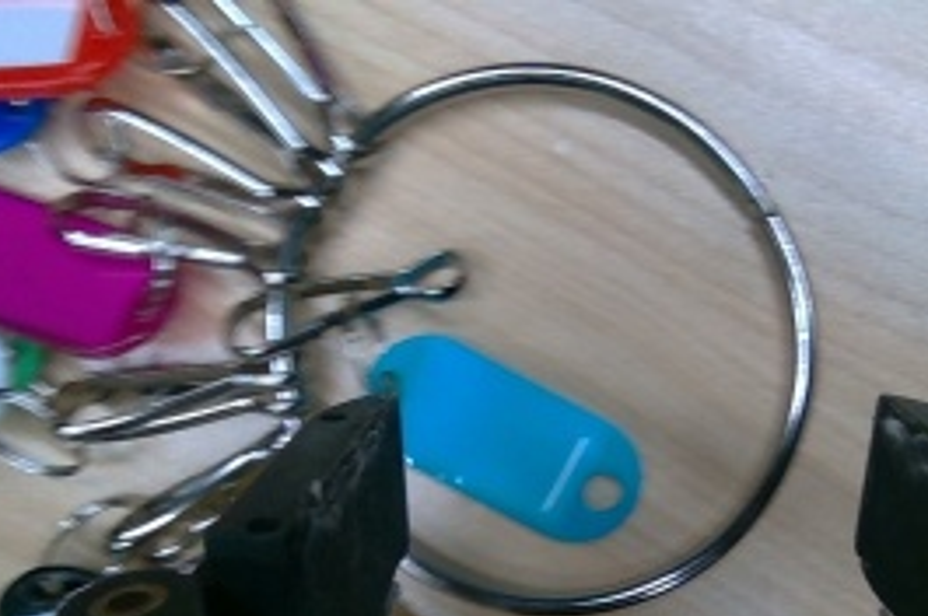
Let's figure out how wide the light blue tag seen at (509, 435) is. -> About 0.021 meters
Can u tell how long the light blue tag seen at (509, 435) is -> About 0.048 meters
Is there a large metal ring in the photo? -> Yes, there is a large metal ring in view.
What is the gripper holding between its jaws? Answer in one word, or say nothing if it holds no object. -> Nothing
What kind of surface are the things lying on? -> A light wood-grain surface
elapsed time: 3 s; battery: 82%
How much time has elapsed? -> The elapsed time is 3 seconds.
